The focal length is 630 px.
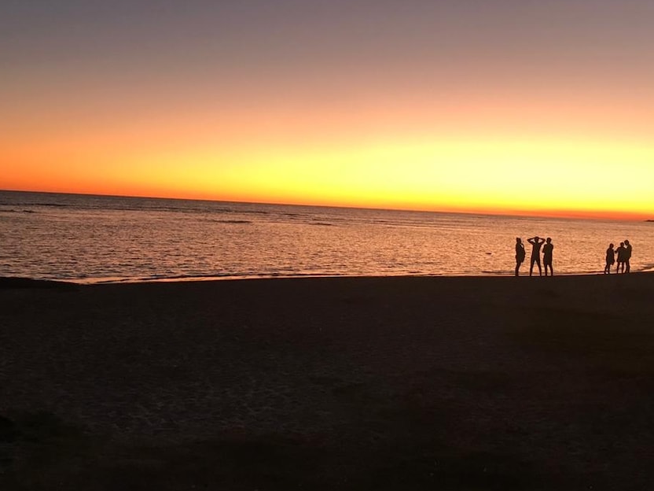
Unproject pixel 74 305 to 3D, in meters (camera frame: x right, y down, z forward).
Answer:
(-8.04, 1.92, 20.19)

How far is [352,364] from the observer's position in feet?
45.0

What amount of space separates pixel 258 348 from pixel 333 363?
7.15 feet

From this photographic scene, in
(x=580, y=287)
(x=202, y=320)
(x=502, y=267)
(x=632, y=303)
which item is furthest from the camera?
(x=502, y=267)

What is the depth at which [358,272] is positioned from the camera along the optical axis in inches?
1564

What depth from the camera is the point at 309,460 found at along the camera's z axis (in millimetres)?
8491

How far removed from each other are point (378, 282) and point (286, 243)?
3586 cm

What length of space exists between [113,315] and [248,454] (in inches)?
445

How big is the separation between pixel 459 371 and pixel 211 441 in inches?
237

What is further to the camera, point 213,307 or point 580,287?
point 580,287

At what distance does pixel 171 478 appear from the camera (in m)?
7.73

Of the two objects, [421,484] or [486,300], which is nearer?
[421,484]

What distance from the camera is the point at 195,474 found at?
7.89 m

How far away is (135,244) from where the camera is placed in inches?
2111

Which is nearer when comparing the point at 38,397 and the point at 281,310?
the point at 38,397

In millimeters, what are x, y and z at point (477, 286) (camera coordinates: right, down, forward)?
(6417, 1763, 26631)

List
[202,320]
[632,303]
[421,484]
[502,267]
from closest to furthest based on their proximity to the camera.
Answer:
[421,484] → [202,320] → [632,303] → [502,267]

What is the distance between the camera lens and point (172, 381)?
12.2 metres

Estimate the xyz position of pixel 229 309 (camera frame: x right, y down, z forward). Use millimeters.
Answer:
(-3126, 2054, 20203)

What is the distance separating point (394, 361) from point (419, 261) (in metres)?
36.5

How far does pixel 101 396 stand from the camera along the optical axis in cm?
1117

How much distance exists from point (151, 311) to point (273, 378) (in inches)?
319

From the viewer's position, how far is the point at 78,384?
11810 mm
